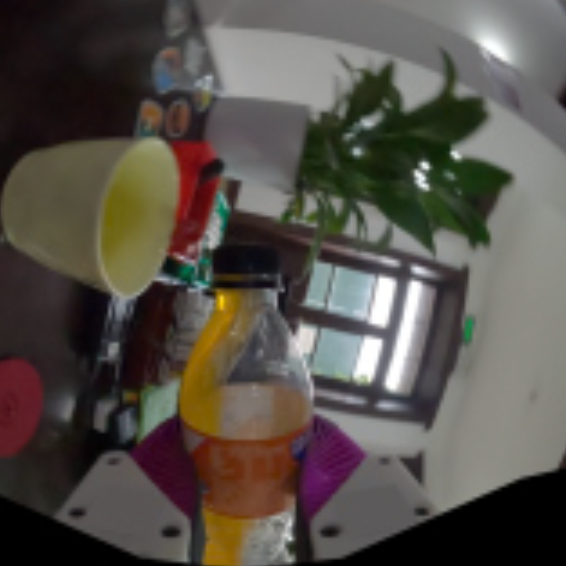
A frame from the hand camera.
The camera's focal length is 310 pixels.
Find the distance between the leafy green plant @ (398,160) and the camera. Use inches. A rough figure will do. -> 16
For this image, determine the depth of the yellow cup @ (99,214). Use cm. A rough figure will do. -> 12
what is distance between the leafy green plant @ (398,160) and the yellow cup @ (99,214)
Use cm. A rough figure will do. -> 40
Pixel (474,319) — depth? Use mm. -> 3149
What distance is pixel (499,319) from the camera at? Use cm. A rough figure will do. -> 281
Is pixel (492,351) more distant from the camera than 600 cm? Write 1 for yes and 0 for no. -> 0
